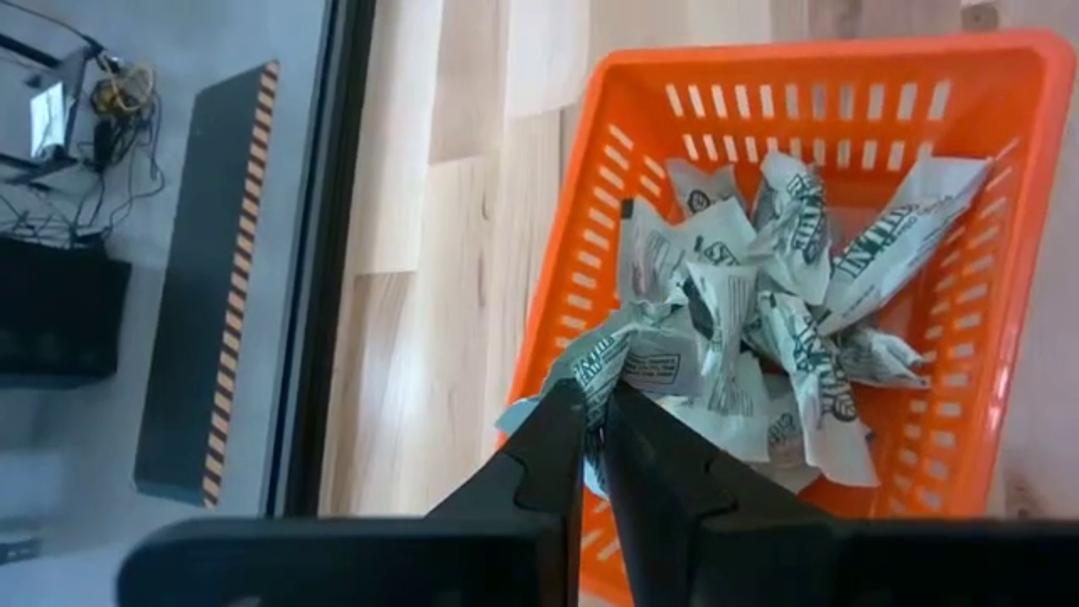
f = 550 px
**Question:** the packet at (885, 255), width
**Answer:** 1.7 centimeters.

